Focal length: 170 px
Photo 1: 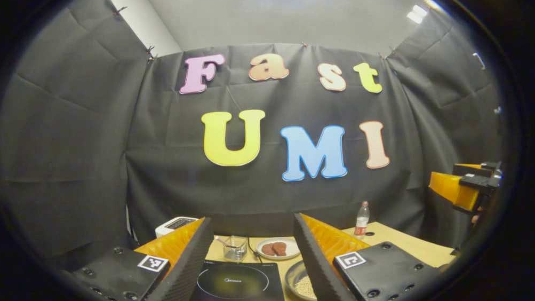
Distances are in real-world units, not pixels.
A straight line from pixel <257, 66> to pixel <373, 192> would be 1.207 metres long.
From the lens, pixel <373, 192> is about 0.926 metres away.
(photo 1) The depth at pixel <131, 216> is 0.766 metres.
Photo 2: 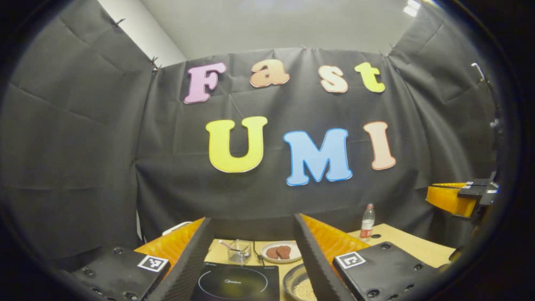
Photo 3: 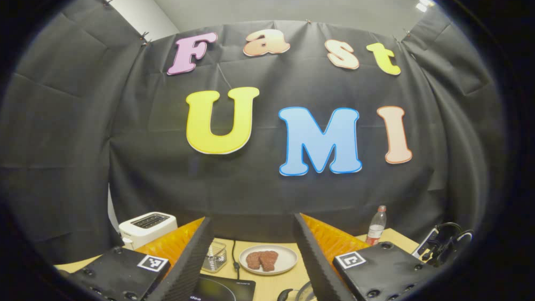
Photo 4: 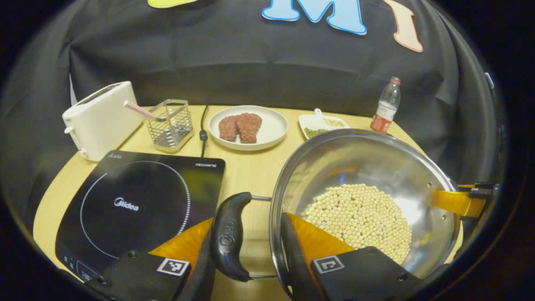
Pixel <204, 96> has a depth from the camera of 0.495 metres.
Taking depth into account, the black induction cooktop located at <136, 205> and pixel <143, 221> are 0.032 metres apart.
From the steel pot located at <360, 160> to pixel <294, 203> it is 0.134 metres.
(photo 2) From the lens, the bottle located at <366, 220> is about 0.677 metres away.
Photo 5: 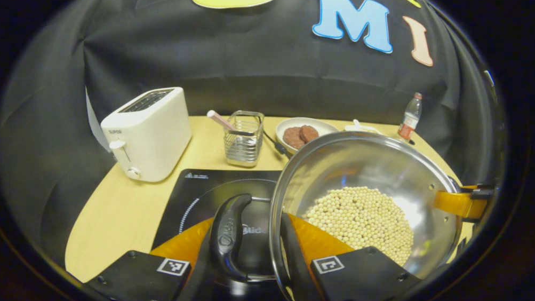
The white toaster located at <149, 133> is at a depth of 0.230 metres.
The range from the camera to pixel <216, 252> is 0.083 metres.
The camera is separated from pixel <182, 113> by 0.346 metres.
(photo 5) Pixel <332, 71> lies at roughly 0.454 metres from the camera.
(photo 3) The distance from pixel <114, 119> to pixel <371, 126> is 1.438 metres.
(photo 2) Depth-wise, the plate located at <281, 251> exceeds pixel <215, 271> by 0.228 metres.
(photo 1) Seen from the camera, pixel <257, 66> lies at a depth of 1.017 metres.
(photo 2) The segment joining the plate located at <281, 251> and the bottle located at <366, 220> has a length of 0.452 metres.
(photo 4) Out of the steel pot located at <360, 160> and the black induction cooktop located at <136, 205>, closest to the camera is the black induction cooktop.
